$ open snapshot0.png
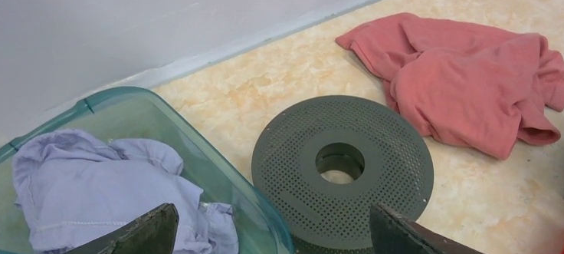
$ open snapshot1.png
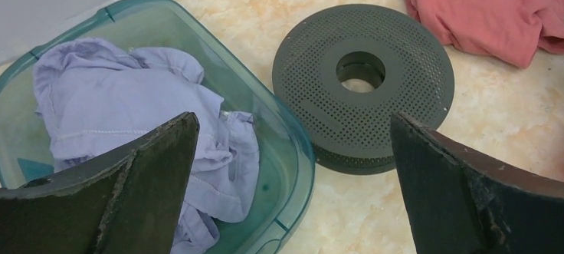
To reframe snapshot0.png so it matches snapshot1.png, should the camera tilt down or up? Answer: Down
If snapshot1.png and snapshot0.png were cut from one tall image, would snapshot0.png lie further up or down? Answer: Up
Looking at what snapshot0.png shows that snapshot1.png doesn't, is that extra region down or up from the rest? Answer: Up
